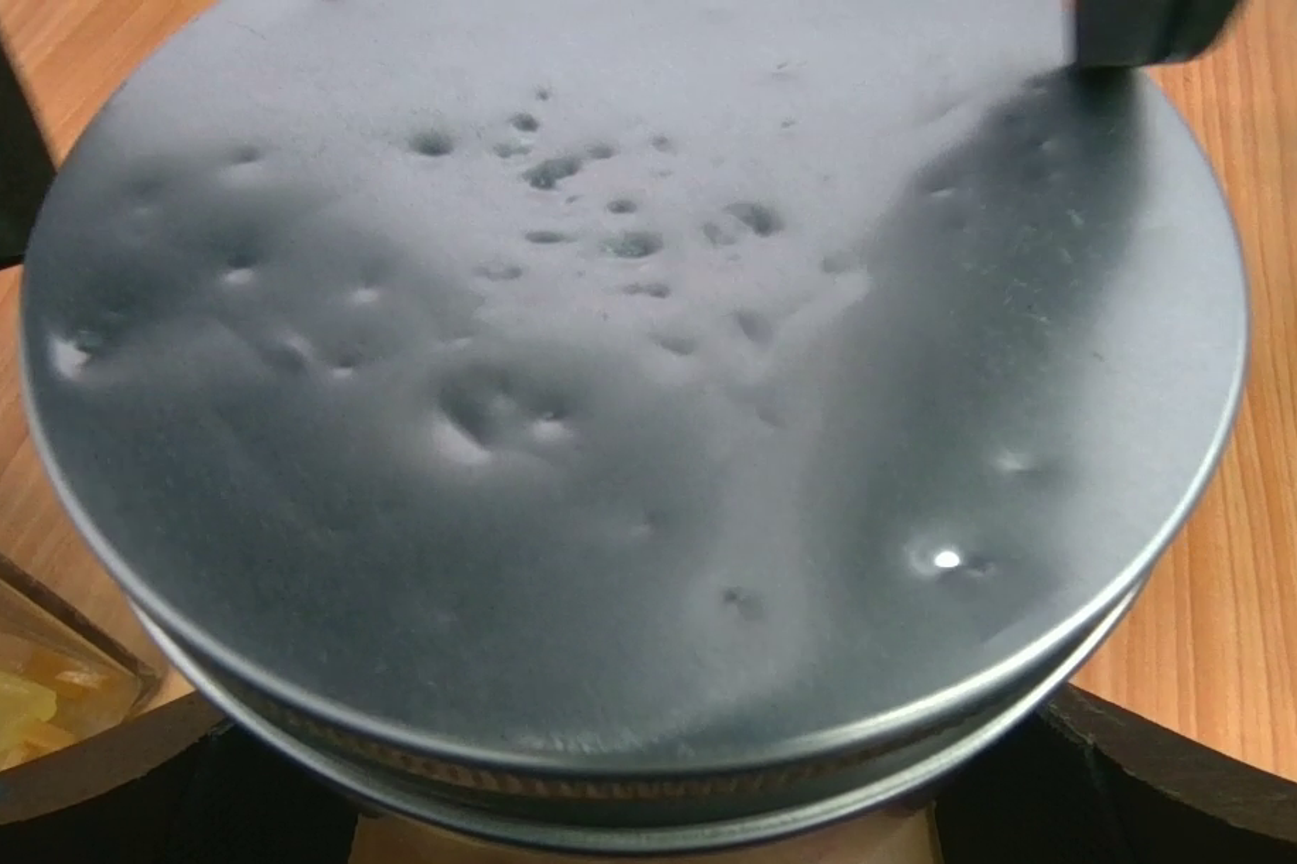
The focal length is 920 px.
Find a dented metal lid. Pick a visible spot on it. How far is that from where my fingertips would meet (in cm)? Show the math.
Where the fingertips would meet: pixel (649, 635), depth ≈ 14.9 cm
Dented metal lid: pixel (637, 344), depth ≈ 5.9 cm
Ahead = object depth − fingertip depth = 5.9 − 14.9 = -9.0 cm
Right of the fingertips ≈ 0.0 cm
Down from the fingertips ≈ -3.0 cm
Distance = √(ahead² + right² + down²) = √((-9.0)² + 0.0² + (-3.0)²) = 9.5 cm
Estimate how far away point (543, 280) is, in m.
0.061
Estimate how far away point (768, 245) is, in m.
0.063
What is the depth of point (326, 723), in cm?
4.9
